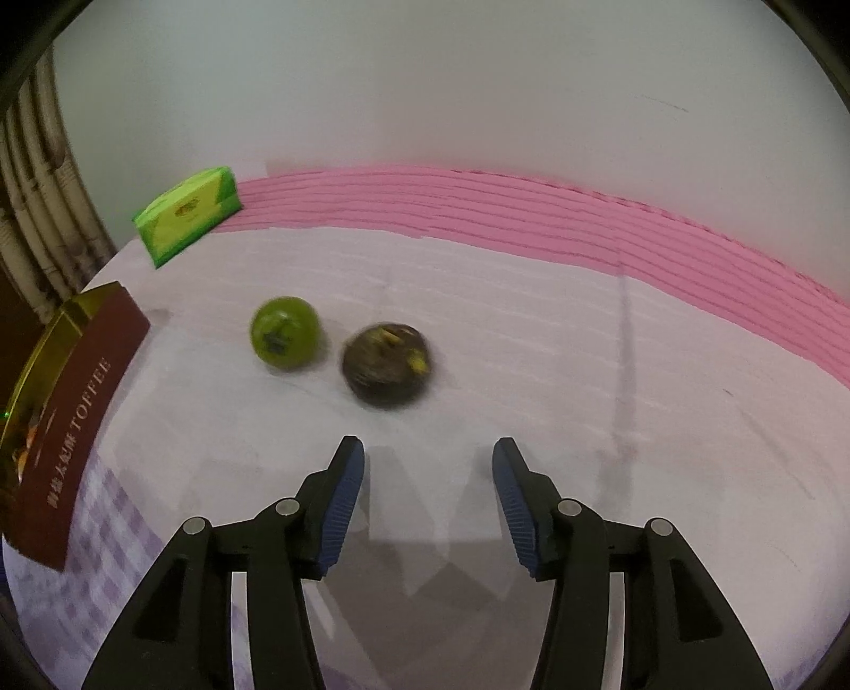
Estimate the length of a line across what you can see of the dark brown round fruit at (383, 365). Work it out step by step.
True size ≈ 3.9 cm
Edge pixels: (343, 376), (430, 353)
Size in the image = √((430 − 343)² + (376 − 353)²) = 90 px
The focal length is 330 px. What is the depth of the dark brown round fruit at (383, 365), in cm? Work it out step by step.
Depth = focal length × true size / size in the image = 330 × 3.9 / 90 = 14.3 cm
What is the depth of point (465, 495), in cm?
11.8
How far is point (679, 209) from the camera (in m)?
0.242
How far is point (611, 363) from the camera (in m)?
0.149
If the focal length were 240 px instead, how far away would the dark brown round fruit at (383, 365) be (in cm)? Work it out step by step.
Depth = focal length × true size / size in the image = 240 × 3.9 / 90 = 10.4 cm
